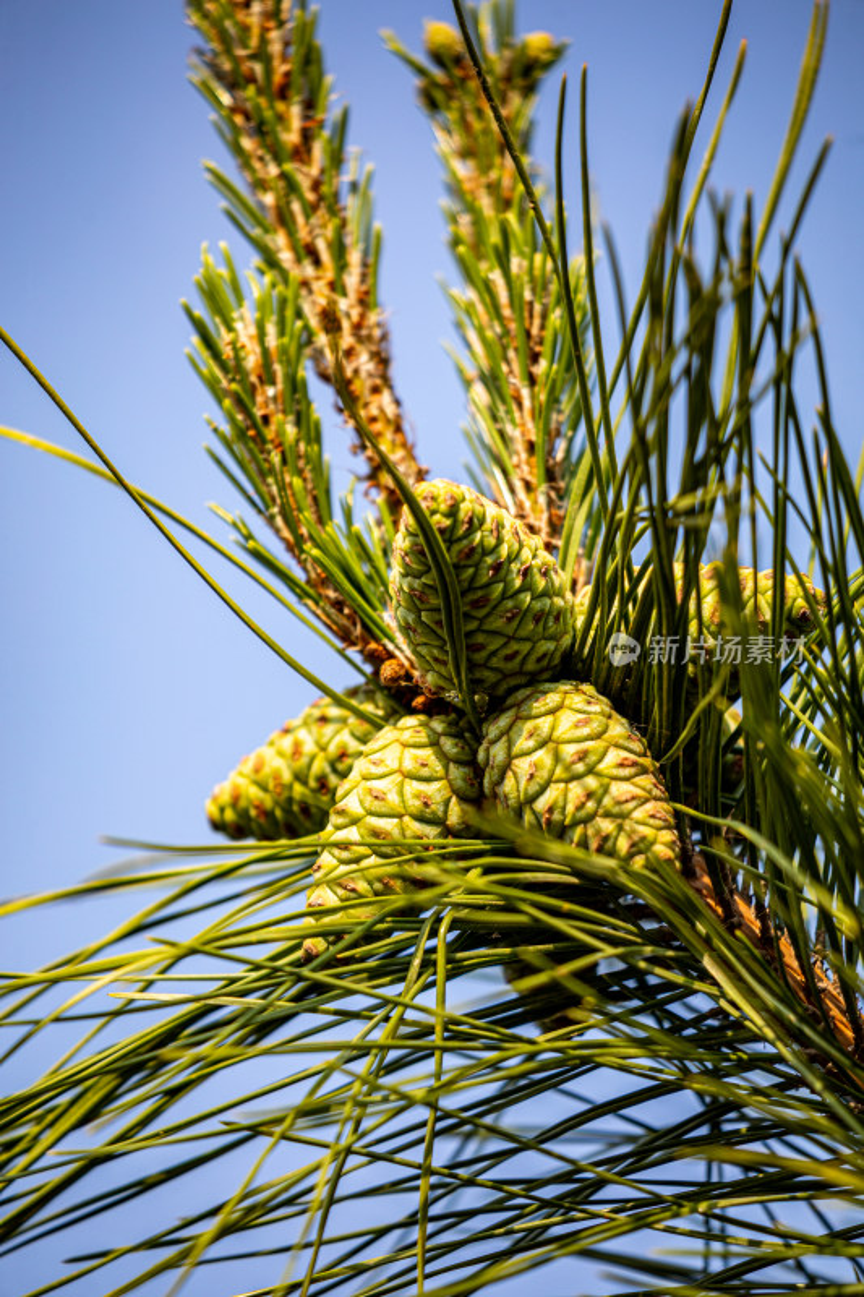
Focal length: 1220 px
(1) The pine branch at (504, 268) or the green pine cone at (394, 813): which one's larger? Tell me briefly.
Solution: The pine branch is bigger in reality.
(2) To grasp the pine branch at (504, 268), what opening width is needed (cm)? Tell me briefly.
Solution: I'd say 3.4 centimeters.
(3) Is the green pine cone at (394, 813) or the pine branch at (504, 268) the nearer one? Tell me briefly.
Solution: The closer one is the green pine cone.
(4) Find the real distance, not the image one, between the green pine cone at (394, 813) and the pine branch at (504, 268). Measure in cm. Tell me briefly.
Solution: Approximately 17.8 centimeters.
